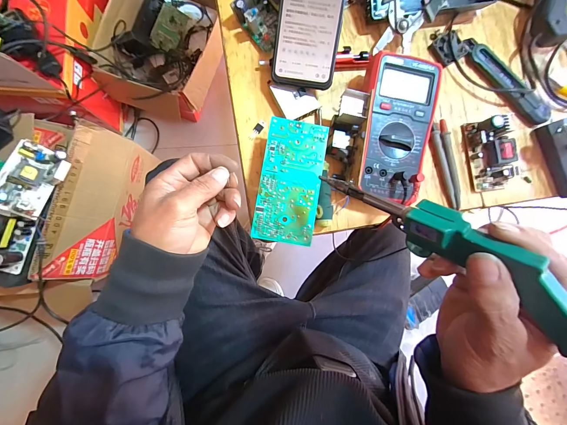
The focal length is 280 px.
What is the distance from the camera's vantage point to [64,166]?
1.603ft

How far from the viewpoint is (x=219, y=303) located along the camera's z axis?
1.393 ft

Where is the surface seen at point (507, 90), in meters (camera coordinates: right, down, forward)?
(0.313, -0.170, 0.393)

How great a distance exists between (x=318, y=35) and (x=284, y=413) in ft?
1.378

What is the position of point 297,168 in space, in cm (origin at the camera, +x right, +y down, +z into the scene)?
(1.7, -5.3, 33.8)

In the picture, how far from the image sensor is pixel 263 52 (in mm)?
381

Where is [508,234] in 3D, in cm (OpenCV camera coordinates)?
(14.3, 1.4, 17.9)

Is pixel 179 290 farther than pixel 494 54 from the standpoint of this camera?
No

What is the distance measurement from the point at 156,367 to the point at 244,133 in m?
0.281

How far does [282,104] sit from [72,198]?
44.9 cm

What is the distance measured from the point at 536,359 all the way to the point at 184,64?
96.1 centimetres

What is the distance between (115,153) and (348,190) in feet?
1.744

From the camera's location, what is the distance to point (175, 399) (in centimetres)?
36.7

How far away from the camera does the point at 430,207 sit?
0.215 metres

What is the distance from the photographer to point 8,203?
44.5 cm

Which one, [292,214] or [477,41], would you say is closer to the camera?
[292,214]

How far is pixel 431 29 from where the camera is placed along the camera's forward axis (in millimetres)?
407

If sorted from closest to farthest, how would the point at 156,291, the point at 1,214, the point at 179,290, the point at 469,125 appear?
the point at 156,291, the point at 179,290, the point at 469,125, the point at 1,214

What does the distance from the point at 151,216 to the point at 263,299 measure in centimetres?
28.2

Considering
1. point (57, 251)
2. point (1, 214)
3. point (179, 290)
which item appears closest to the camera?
point (179, 290)

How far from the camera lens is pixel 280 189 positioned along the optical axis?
335mm

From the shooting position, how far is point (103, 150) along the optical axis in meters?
0.562

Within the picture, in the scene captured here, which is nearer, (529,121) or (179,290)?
(179,290)
